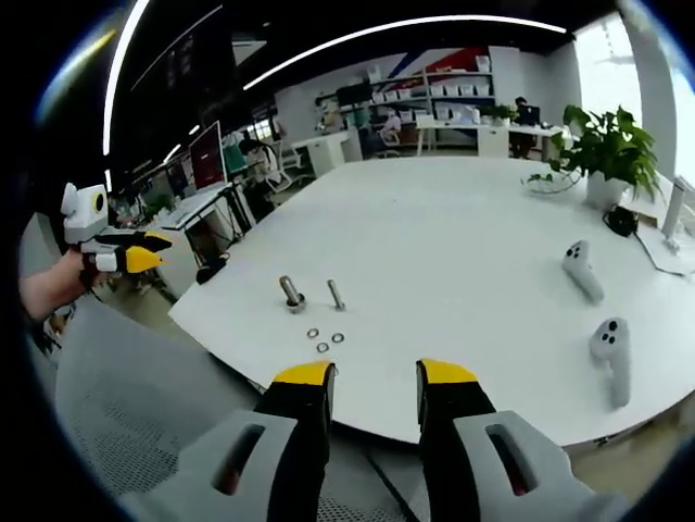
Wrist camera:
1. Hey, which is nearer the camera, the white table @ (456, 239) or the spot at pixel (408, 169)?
white table @ (456, 239)
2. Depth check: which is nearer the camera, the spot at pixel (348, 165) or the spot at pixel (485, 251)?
spot at pixel (485, 251)
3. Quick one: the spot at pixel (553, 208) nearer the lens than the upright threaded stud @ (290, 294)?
No.
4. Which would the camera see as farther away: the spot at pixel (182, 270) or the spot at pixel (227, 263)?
spot at pixel (182, 270)
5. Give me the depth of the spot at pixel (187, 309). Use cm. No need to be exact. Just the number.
46
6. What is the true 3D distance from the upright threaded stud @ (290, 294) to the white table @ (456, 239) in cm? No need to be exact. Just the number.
35
